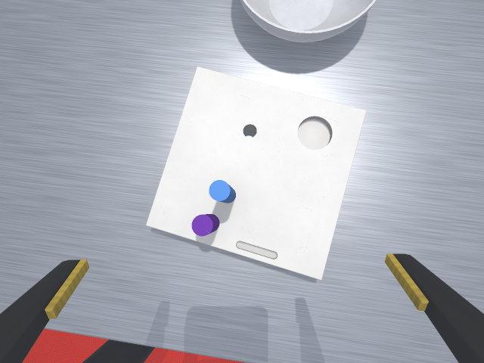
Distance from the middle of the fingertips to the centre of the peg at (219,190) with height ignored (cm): 4.0 cm
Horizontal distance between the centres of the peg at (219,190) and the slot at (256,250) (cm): 6.0 cm
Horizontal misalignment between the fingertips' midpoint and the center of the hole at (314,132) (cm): 11.5 cm
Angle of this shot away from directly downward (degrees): 7°
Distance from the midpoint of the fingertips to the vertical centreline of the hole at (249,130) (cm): 9.8 cm
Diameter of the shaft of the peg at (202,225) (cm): 1.8 cm
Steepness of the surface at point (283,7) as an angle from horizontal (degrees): 0°
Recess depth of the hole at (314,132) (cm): 0.9 cm
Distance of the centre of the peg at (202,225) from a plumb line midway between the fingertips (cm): 3.9 cm
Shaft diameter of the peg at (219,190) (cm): 1.6 cm
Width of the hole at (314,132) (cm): 3.4 cm
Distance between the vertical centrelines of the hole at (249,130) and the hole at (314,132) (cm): 6.5 cm
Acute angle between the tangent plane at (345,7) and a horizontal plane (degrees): 40°
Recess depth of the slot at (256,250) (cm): 0.5 cm
